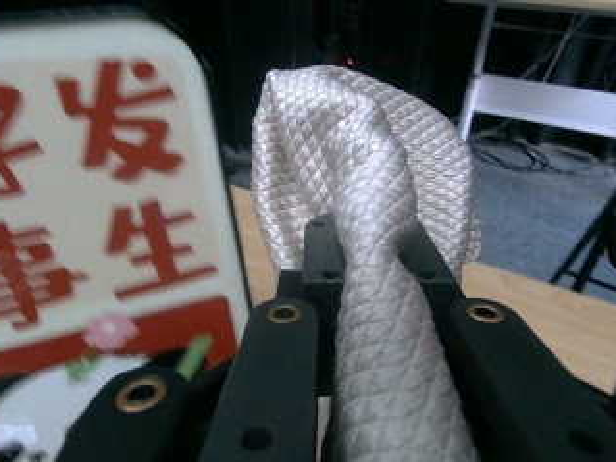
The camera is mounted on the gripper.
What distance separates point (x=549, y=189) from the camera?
~1654 millimeters

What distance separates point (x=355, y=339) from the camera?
~69 millimeters

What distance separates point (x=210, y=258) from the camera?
~198 millimeters

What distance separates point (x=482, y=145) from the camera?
~1937 millimeters

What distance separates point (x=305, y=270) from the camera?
~87 millimeters

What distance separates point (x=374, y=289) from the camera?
~75 millimeters

